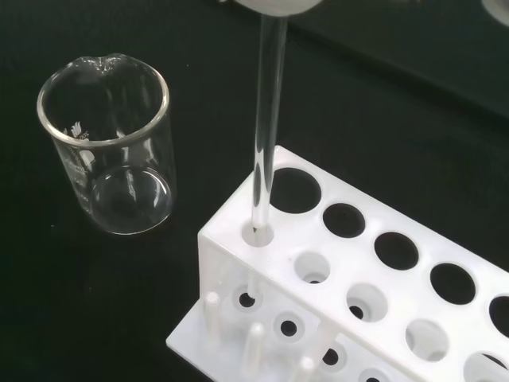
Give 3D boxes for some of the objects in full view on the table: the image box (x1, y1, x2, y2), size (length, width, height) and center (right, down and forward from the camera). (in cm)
1. clear glass beaker: [37, 54, 176, 235], [6.7, 6.6, 10.0], [-8.5, -2.1, 30.3] cm

